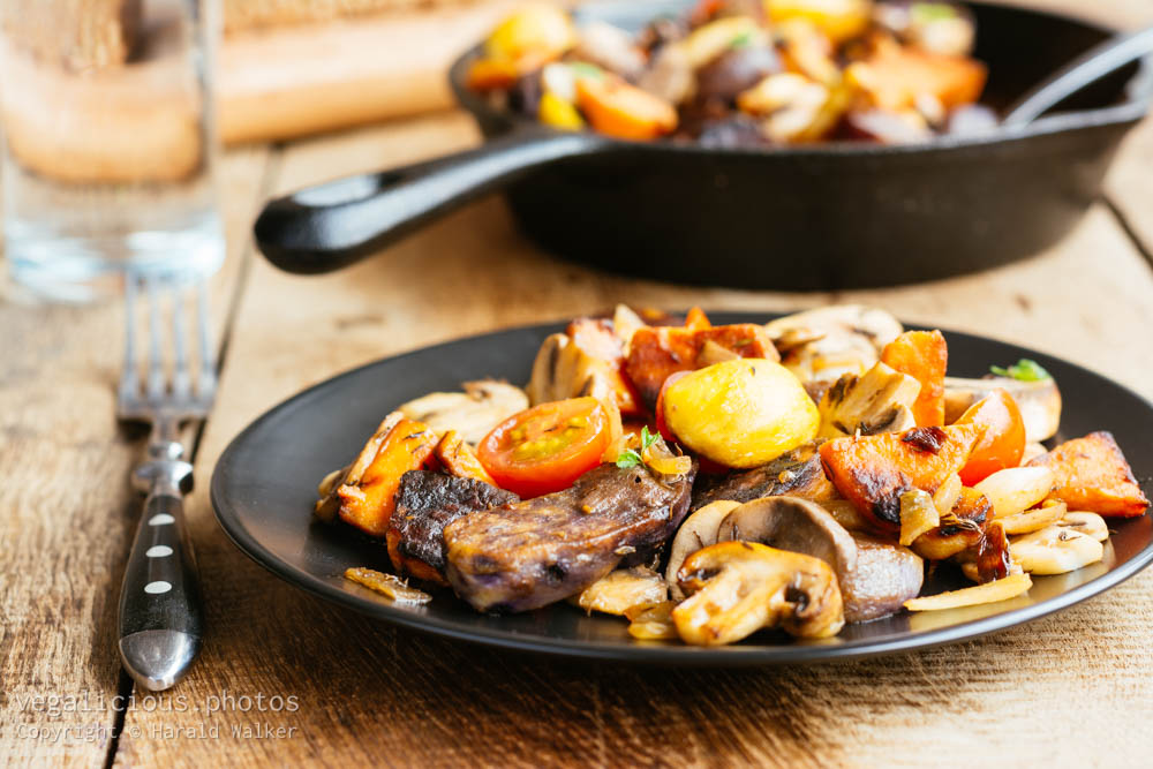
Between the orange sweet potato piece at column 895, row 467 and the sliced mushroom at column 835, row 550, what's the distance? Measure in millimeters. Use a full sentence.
As the crow flies, the orange sweet potato piece at column 895, row 467 to the sliced mushroom at column 835, row 550 is 32 mm.
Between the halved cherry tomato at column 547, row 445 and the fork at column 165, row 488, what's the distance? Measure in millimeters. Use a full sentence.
As the crow flies, the halved cherry tomato at column 547, row 445 to the fork at column 165, row 488 is 120 mm.
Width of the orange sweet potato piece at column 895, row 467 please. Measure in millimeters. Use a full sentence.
Width-wise, the orange sweet potato piece at column 895, row 467 comes in at 22 mm.
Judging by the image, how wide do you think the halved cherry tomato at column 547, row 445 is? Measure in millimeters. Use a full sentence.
The estimated width of the halved cherry tomato at column 547, row 445 is 21 mm.
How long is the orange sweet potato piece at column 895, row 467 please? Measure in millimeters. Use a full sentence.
End to end, the orange sweet potato piece at column 895, row 467 spans about 34 mm.
